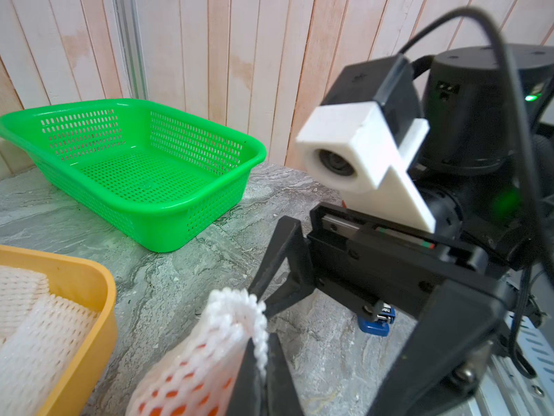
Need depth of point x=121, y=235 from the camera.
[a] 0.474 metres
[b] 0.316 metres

b

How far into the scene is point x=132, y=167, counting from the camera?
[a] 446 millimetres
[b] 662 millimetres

a

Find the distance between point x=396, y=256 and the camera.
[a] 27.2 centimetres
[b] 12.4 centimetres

b

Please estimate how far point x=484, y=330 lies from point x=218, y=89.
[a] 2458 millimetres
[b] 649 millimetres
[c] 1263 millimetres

b

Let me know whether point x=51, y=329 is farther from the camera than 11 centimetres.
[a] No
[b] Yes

b

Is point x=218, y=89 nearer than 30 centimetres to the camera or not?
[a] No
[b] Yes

a

